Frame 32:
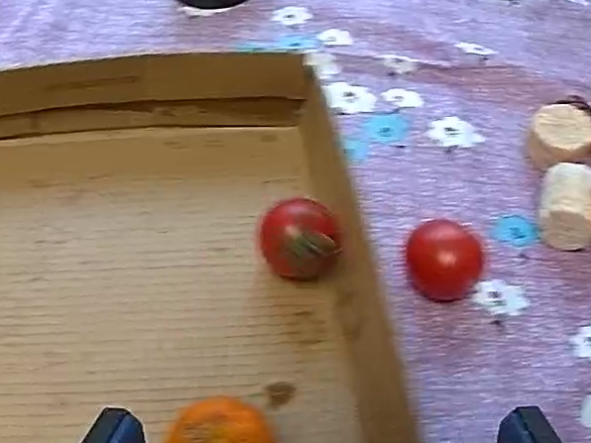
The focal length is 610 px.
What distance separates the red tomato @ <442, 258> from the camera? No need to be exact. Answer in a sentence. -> The camera is 222 millimetres from the red tomato @ <442, 258>.
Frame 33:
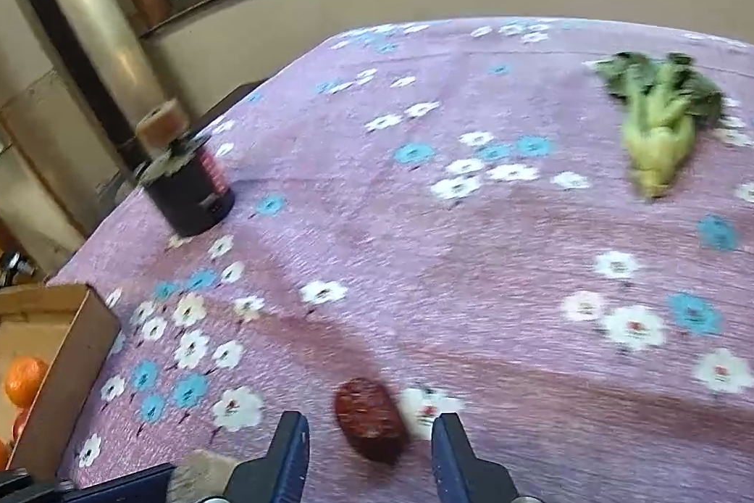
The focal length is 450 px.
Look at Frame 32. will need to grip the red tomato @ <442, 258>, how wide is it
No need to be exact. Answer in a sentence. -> That'd be about 31 millimetres.
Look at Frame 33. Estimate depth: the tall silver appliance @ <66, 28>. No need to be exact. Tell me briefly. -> Roughly 1173 millimetres.
